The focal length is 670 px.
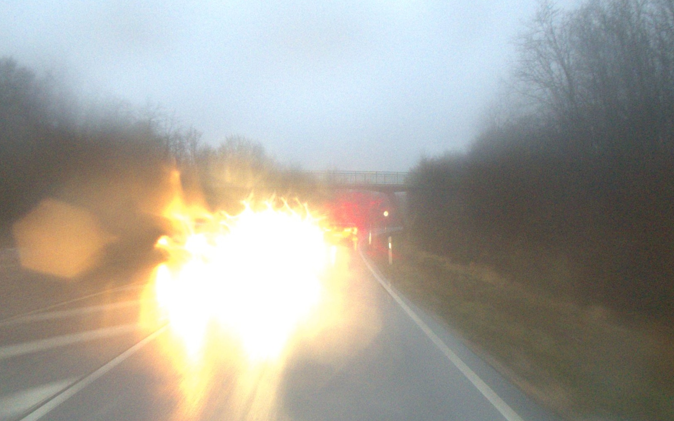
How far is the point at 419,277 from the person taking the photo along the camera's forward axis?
20.1m

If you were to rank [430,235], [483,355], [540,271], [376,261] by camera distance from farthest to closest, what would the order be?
[430,235]
[376,261]
[540,271]
[483,355]

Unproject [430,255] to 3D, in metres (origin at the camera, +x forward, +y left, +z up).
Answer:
(32.13, -4.48, -2.04)

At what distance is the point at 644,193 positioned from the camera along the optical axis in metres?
16.9

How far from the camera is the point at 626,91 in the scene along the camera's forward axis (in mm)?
27362

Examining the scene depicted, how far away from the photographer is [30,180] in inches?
1362

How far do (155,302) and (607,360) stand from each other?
28.3 ft

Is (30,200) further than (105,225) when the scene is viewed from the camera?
No

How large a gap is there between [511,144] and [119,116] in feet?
81.3

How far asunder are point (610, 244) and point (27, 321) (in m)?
14.3

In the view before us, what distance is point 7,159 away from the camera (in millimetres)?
31185

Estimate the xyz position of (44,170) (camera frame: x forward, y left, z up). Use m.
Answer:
(35.38, 15.44, 2.00)

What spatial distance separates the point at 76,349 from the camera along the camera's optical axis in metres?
8.18

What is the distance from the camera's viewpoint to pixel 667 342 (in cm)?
875

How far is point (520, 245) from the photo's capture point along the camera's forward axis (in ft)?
78.1

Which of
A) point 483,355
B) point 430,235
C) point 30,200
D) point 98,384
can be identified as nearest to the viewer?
point 98,384

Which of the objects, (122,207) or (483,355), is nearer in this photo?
(483,355)

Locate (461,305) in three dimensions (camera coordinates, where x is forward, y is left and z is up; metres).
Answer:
(13.01, -2.41, -1.75)

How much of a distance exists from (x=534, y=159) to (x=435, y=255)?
7294 mm

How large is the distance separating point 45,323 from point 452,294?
835cm

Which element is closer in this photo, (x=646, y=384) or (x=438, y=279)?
(x=646, y=384)

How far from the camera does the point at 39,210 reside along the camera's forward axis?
32497 millimetres

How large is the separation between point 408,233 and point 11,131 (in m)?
18.9
